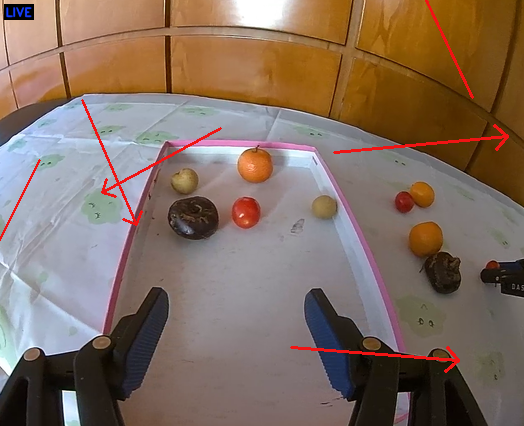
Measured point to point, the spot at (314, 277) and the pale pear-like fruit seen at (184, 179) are 5.9 inches apart.
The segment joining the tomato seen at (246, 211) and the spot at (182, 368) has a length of 5.3 inches.
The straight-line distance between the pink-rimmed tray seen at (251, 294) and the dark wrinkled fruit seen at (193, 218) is 2.9 inches.
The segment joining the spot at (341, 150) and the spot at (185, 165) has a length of 9.6 inches.
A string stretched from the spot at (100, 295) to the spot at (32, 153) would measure 13.8 inches.
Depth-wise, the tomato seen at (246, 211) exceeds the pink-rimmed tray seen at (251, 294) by 1.4 inches.
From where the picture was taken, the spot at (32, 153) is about 11.9 inches away.
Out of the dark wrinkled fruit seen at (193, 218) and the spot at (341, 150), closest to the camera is the dark wrinkled fruit seen at (193, 218).
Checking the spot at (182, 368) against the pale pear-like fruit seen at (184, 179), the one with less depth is the spot at (182, 368).
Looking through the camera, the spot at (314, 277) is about 8.0 inches away.
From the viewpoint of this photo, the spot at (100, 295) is 6.3 inches away.
